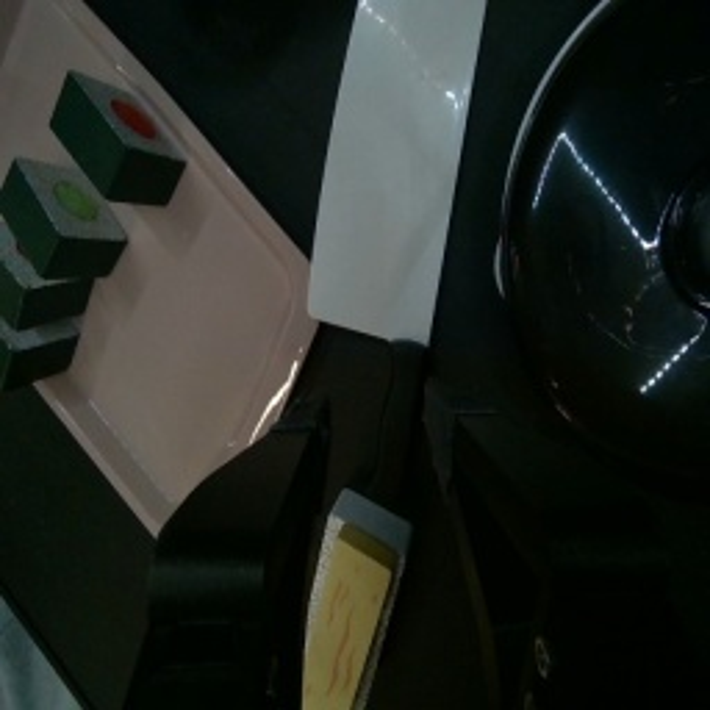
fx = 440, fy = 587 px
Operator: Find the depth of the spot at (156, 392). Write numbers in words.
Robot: twenty-three centimetres
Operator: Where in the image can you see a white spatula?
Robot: (386, 170)
